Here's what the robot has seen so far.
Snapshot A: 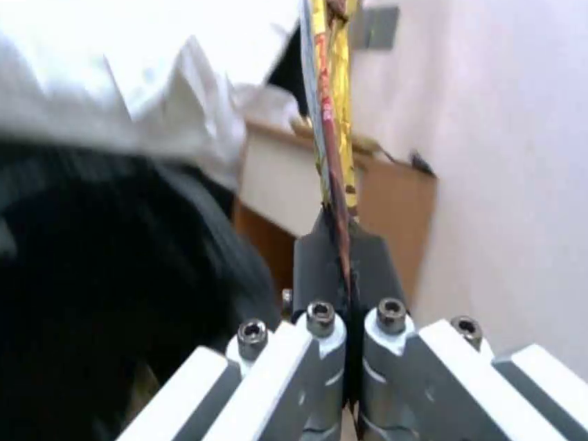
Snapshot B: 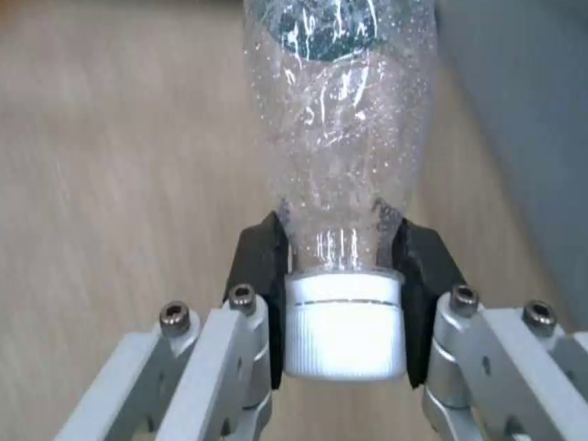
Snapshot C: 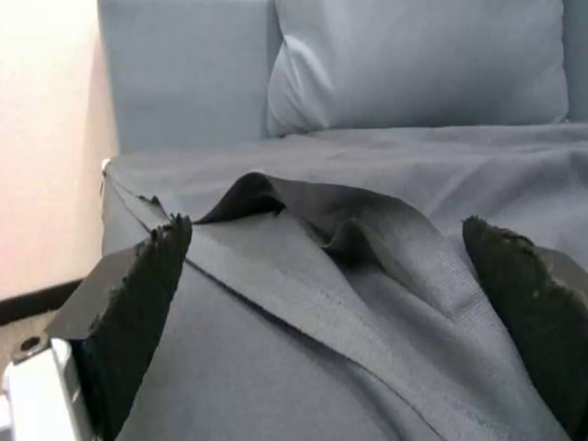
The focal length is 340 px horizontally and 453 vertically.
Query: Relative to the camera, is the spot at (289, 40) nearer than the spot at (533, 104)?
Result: no
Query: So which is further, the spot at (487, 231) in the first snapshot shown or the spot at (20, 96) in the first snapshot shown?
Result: spot at (487, 231) in the first snapshot shown
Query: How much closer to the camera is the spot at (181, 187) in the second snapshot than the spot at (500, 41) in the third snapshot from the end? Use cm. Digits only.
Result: 43.2
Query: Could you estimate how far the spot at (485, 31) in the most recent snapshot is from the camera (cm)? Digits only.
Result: 62.9
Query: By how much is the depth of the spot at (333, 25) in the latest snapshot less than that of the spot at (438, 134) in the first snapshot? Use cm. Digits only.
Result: 18.5
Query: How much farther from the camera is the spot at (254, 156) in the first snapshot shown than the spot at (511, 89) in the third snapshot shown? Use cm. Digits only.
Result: 23.7
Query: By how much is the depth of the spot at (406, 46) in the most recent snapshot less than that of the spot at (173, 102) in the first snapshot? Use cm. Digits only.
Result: 13.4
